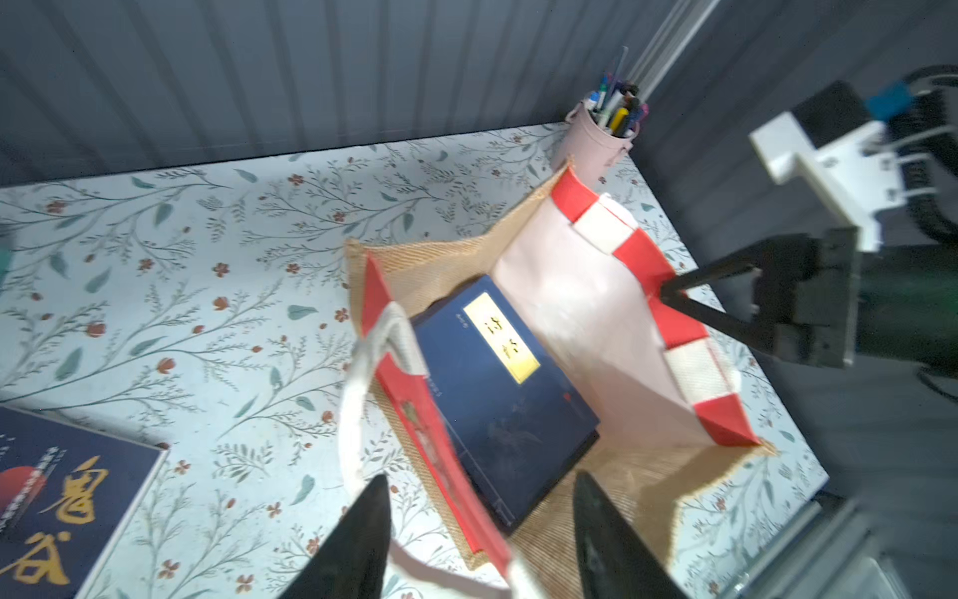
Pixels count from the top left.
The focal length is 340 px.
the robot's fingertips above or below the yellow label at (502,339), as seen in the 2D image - below
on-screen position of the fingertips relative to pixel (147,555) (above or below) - above
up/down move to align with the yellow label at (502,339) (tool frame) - down 10.0 centimetres
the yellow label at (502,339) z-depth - 34.1 centimetres
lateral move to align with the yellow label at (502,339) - right 2.4 centimetres
